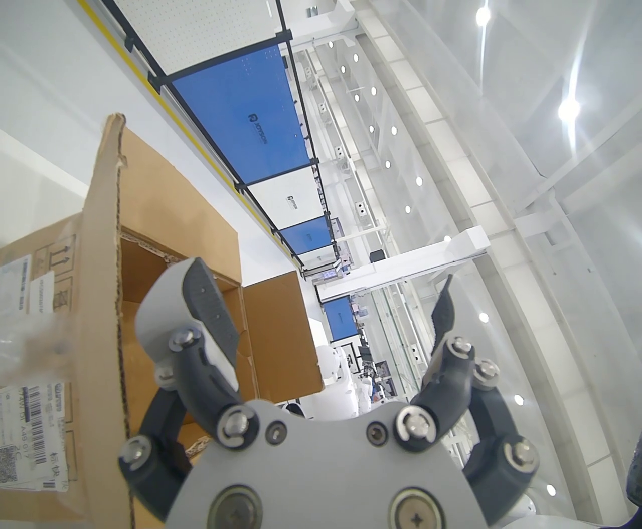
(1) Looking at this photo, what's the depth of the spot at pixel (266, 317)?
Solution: Roughly 0.461 m from the viewpoint.
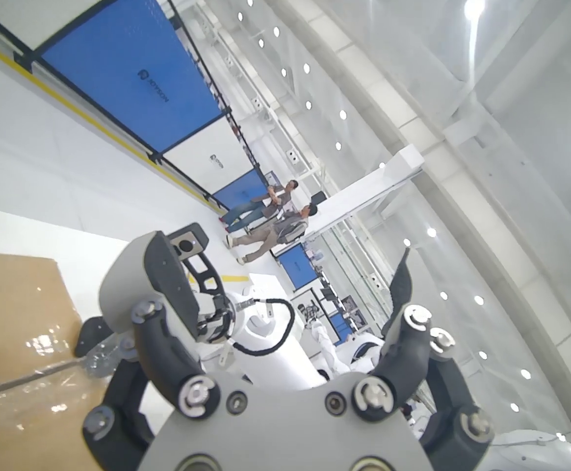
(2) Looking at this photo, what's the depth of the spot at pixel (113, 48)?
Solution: Roughly 1.716 m from the viewpoint.
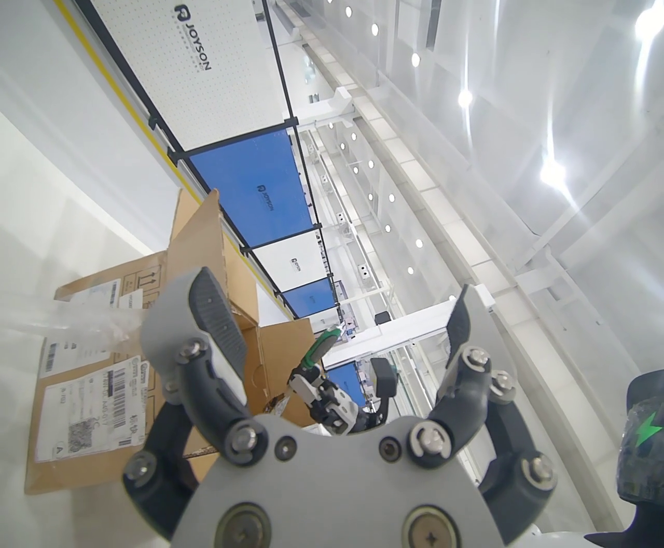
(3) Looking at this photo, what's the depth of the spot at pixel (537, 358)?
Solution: Roughly 4.203 m from the viewpoint.
